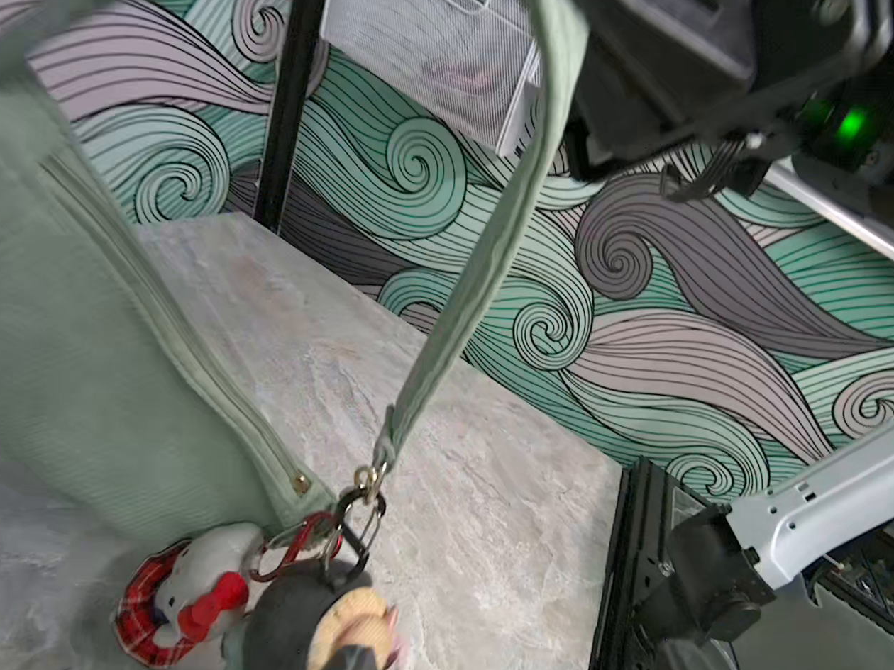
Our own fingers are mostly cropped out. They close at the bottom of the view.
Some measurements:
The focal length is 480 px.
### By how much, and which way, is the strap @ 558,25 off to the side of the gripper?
right 1.0 centimetres

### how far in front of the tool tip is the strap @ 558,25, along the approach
7.3 centimetres

